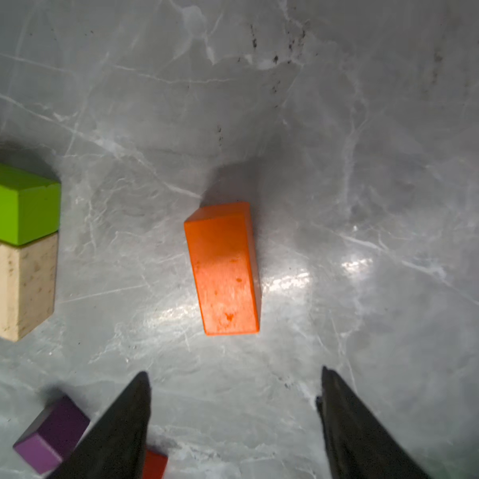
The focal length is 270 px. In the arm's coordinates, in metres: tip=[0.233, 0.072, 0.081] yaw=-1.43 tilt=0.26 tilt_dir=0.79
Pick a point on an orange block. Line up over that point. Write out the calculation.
Orange block: pixel (222, 269)
Going straight down, the gripper lands at: (238, 316)
Gap right in the picture ≈ -0.009 m
Gap up in the picture ≈ 0.024 m
Picture right, in the arm's axes = (cos(yaw), sin(yaw)) = (cos(-1.43), sin(-1.43)) = (0.140, -0.990)
Picture up, in the arm's axes = (-sin(yaw), cos(yaw)) = (0.990, 0.140)
Move = gap right * picture right + gap up * picture up = -0.009 * (0.140, -0.990) + 0.024 * (0.990, 0.140) = (0.022, 0.012) m
Goal = tip + move = (0.233, 0.072) + (0.022, 0.012) = (0.255, 0.084) m
Distance to move = sqrt(0.022^2 + 0.012^2) = 0.025 m
Lined up before moving (within 0.02 m)? 0.025 >= 0.02, so no
